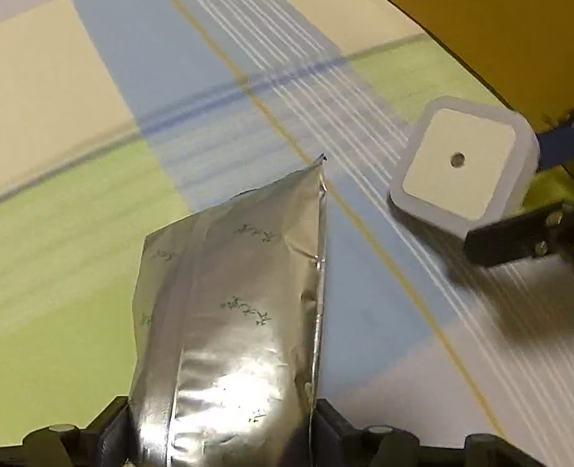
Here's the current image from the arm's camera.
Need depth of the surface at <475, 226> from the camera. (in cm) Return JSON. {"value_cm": 19.3}
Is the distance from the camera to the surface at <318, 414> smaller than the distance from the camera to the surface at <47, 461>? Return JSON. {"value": false}
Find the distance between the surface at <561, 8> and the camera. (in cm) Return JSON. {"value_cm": 22.5}
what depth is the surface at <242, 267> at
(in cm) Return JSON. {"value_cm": 14.0}
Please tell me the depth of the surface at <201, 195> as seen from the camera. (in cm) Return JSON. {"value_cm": 23.6}
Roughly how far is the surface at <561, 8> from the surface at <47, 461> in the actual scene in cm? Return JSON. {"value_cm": 31.7}
